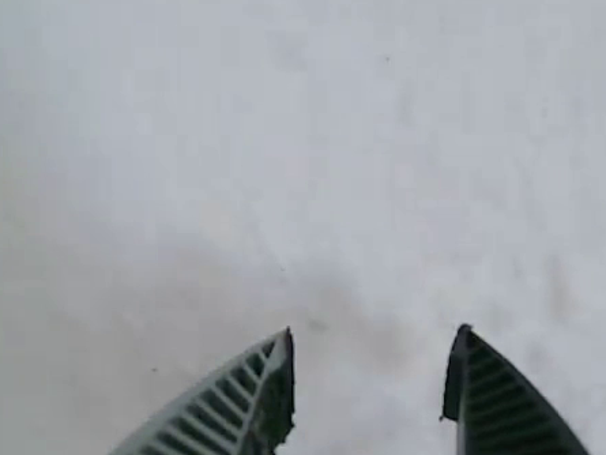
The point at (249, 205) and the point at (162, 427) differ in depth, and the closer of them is the point at (162, 427).
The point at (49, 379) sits 0.154m from the camera.
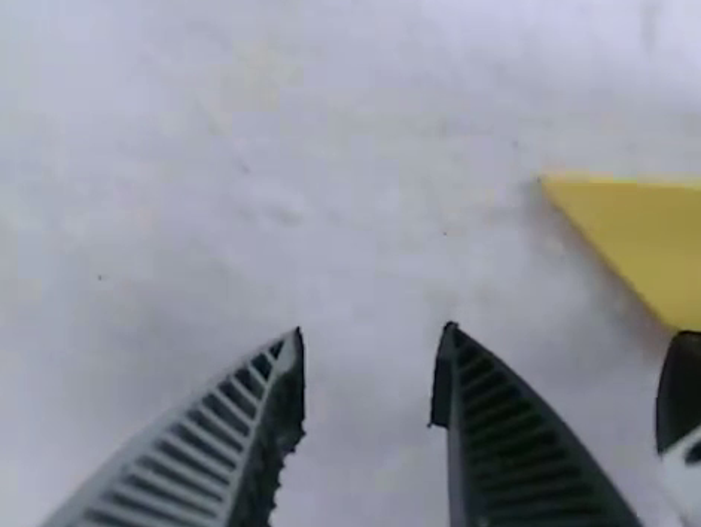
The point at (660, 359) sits 0.148m from the camera.
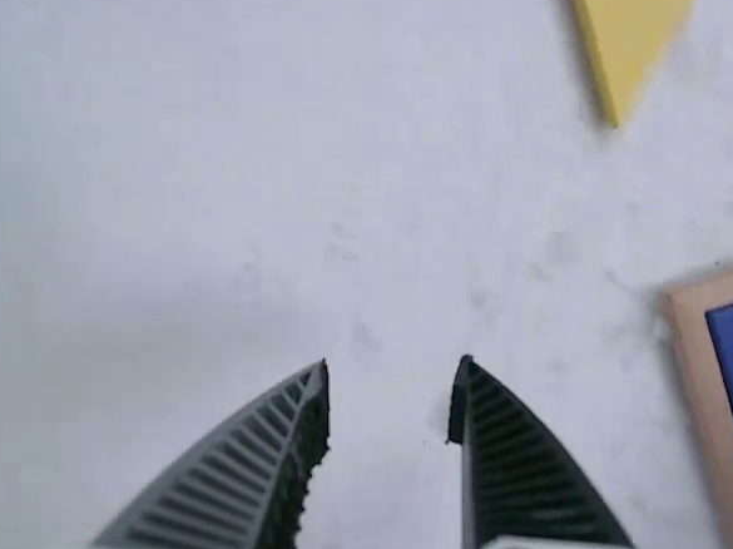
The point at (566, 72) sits 0.185m from the camera.
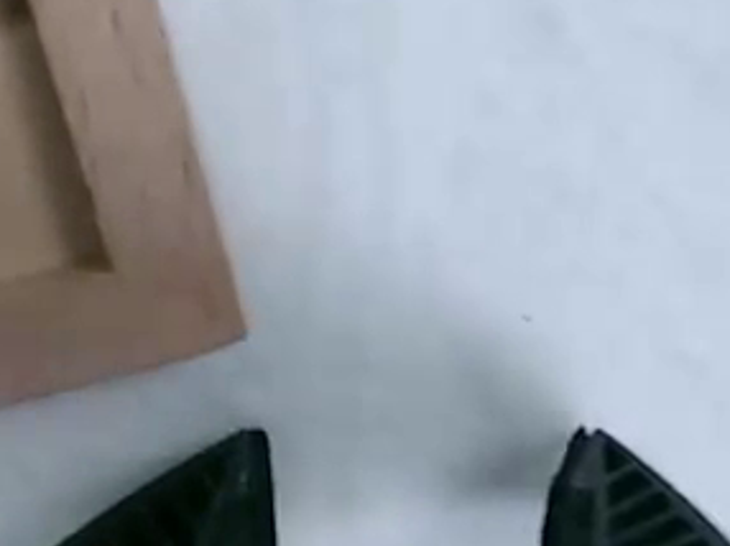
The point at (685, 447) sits 0.134m from the camera.
